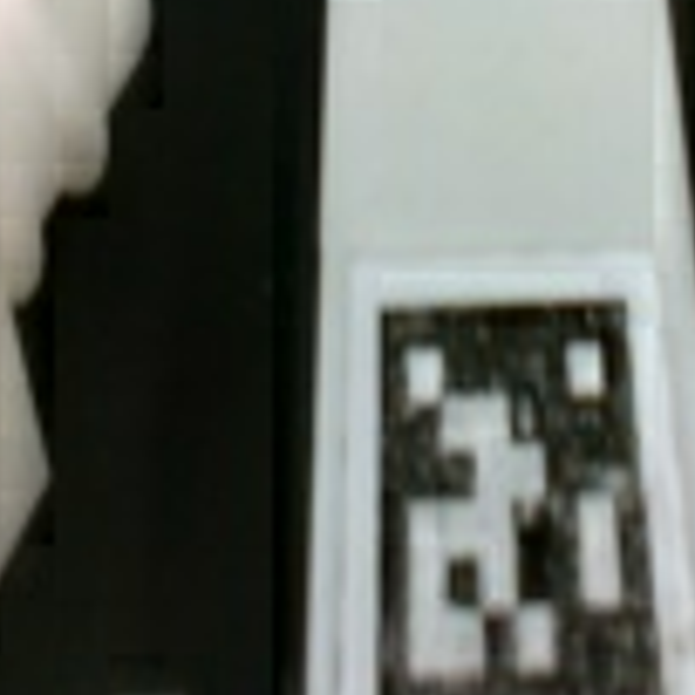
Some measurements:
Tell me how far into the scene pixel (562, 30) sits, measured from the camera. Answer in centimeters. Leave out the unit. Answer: 8.1
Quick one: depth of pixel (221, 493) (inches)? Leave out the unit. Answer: 4.6
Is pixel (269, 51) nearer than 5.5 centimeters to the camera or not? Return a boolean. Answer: false
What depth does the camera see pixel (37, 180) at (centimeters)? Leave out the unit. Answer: 10.9
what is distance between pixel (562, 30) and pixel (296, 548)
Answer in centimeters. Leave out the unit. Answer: 4.7
